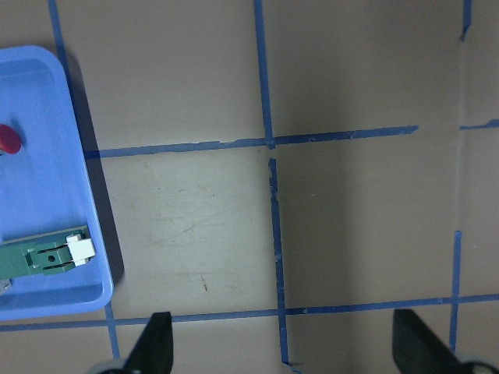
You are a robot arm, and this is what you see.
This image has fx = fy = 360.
Forward gap along the tool axis between gripper tips and the red cap?
A. 284 millimetres
B. 154 millimetres
A.
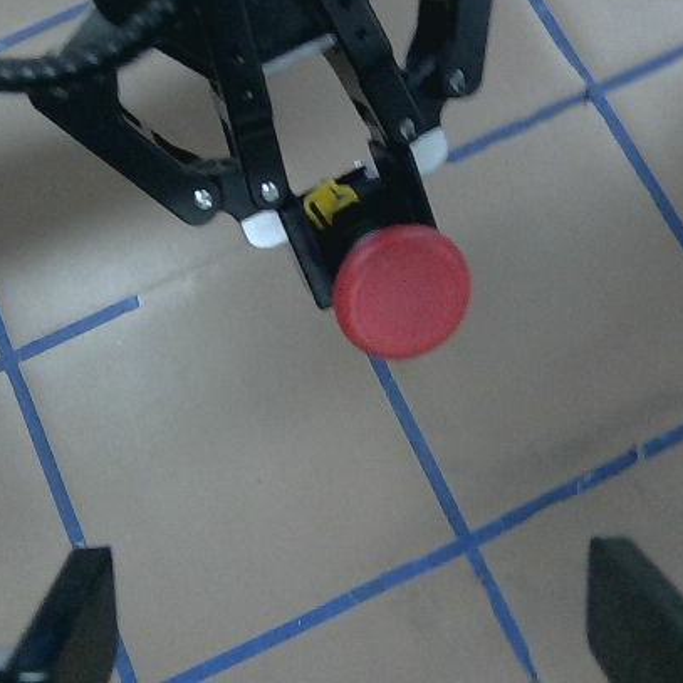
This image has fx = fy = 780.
Forward gap along the tool axis between gripper tips and the red cap?
A. 75 millimetres
B. 124 millimetres
A.
